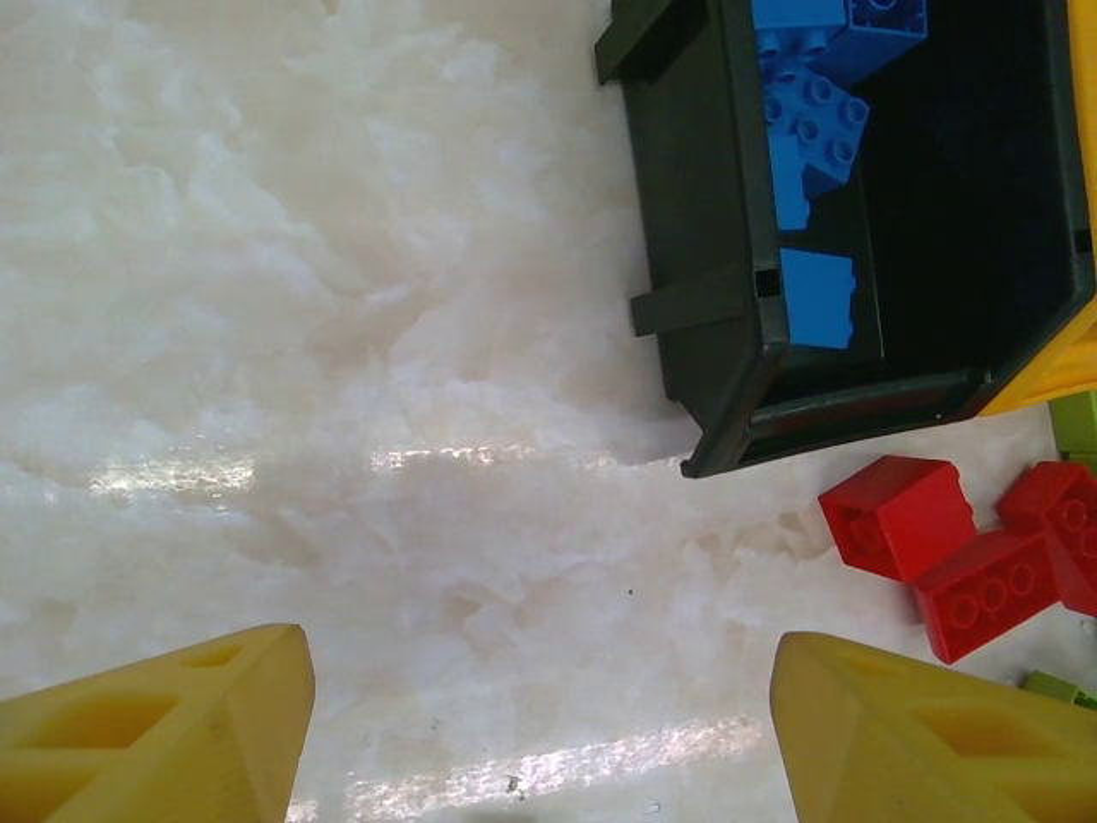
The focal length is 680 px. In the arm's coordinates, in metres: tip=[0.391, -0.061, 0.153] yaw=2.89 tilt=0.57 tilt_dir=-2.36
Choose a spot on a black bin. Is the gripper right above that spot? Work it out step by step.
Black bin: at (962, 215)
Going straight down, the gripper lands at: (411, 529)
Offset right in the image ≈ 0.181 m
Offset up in the image ≈ 0.110 m
Image right, in the arm's axes = (cos(yaw), sin(yaw)) = (cos(2.89), sin(2.89)) = (-0.969, 0.249)
Image up, in the arm's axes = (-sin(yaw), cos(yaw)) = (-0.249, -0.969)
Move = offset right · image right + offset up · image up = 0.181 · (-0.969, 0.249) + 0.110 · (-0.249, -0.969) = (-0.203, -0.062) m
Goal = tip + move = (0.391, -0.061) + (-0.203, -0.062) = (0.188, -0.123) m
Distance to move = √((-0.203)² + (-0.062)²) = 0.212 m
Lined up (within 0.02 m)? 0.212 ≥ 0.02, so no
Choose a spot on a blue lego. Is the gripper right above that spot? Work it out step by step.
Blue lego: at (820, 283)
Going straight down, the gripper lands at: (411, 529)
Offset right in the image ≈ 0.130 m
Offset up in the image ≈ 0.084 m
Image right, in the arm's axes = (cos(yaw), sin(yaw)) = (cos(2.89), sin(2.89)) = (-0.969, 0.249)
Image up, in the arm's axes = (-sin(yaw), cos(yaw)) = (-0.249, -0.969)
Move = offset right · image right + offset up · image up = 0.130 · (-0.969, 0.249) + 0.084 · (-0.249, -0.969) = (-0.147, -0.049) m
Goal = tip + move = (0.391, -0.061) + (-0.147, -0.049) = (0.244, -0.110) m
Distance to move = √((-0.147)² + (-0.049)²) = 0.155 m
Lined up (within 0.02 m)? 0.155 ≥ 0.02, so no
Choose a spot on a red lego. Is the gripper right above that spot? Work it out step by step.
Red lego: at (900, 515)
Going straight down, the gripper lands at: (411, 529)
Offset right in the image ≈ 0.170 m
Offset up in the image ≈ 0.004 m
Image right, in the arm's axes = (cos(yaw), sin(yaw)) = (cos(2.89), sin(2.89)) = (-0.969, 0.249)
Image up, in the arm's axes = (-sin(yaw), cos(yaw)) = (-0.249, -0.969)
Move = offset right · image right + offset up · image up = 0.170 · (-0.969, 0.249) + 0.004 · (-0.249, -0.969) = (-0.166, 0.038) m
Goal = tip + move = (0.391, -0.061) + (-0.166, 0.038) = (0.225, -0.023) m
Distance to move = √((-0.166)² + 0.038²) = 0.170 m
Lined up (within 0.02 m)? 0.170 ≥ 0.02, so no
